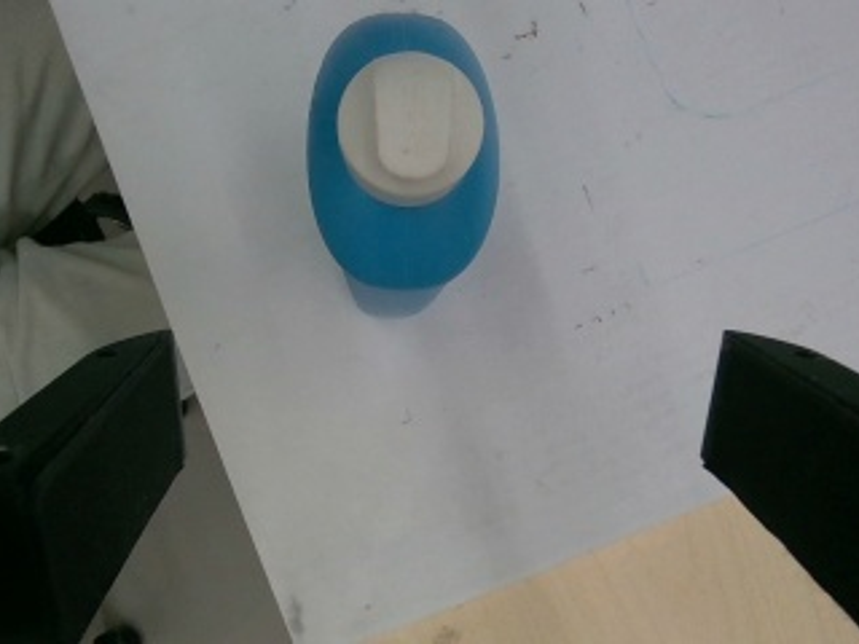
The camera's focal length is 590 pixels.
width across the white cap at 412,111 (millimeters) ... 31
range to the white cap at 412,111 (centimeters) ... 12
